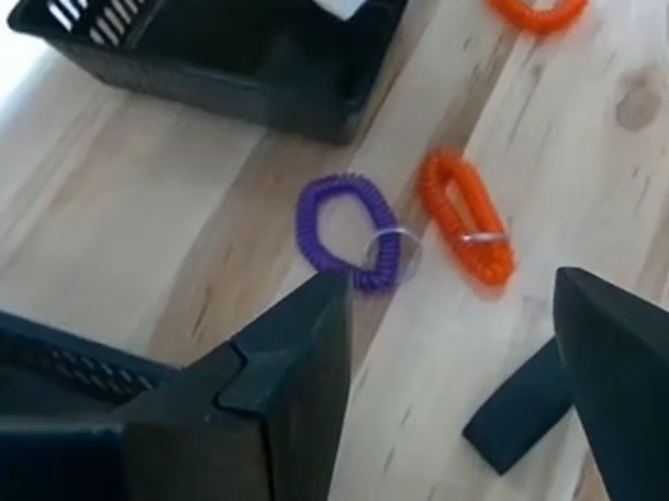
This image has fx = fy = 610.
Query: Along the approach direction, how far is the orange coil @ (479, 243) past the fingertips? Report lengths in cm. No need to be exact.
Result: 12cm.
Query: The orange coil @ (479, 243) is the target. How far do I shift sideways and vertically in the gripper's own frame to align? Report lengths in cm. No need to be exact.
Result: 2cm to the right, 5cm down.
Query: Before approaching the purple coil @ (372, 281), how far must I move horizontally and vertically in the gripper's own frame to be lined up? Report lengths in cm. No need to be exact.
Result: 2cm to the left, 6cm down.
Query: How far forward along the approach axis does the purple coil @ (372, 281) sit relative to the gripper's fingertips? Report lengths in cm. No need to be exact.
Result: 12cm.
